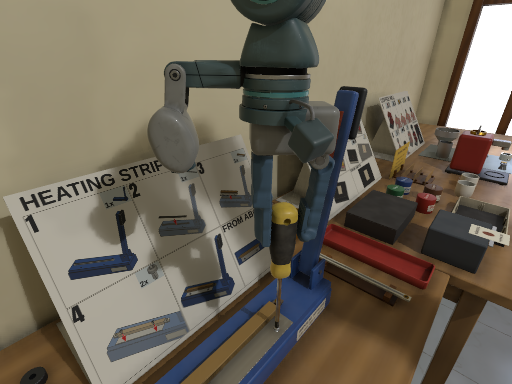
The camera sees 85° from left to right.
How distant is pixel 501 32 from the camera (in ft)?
5.397

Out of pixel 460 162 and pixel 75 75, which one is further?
pixel 460 162

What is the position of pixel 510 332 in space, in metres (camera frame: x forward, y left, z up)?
(1.390, -1.267, -0.699)

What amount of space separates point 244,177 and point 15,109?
388mm

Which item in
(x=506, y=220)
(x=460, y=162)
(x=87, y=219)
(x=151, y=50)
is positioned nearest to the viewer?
(x=87, y=219)

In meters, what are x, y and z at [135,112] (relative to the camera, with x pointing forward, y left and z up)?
(0.498, 0.215, 0.142)

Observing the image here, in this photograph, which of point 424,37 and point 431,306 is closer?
point 431,306

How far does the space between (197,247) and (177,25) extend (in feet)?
1.329

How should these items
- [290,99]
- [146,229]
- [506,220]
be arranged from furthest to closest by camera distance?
[506,220] > [146,229] > [290,99]

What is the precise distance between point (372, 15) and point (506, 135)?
4.302ft

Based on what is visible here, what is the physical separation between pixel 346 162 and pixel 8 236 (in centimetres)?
85.4

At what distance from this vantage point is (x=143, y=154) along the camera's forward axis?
0.534 metres

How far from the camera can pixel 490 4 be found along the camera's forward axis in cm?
159.7

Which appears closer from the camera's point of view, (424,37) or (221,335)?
(221,335)

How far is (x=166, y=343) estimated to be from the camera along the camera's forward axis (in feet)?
1.435

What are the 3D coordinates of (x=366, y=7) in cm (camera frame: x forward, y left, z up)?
(101.1, -40.0, 66.8)

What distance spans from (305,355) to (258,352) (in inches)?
4.05

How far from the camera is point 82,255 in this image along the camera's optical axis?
0.387 m

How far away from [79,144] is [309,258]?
0.424 metres

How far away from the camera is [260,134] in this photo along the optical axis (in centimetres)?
25.9

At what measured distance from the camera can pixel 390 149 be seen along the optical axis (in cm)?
132.8

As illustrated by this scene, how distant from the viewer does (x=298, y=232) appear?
1.077 ft

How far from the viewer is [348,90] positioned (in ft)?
1.349
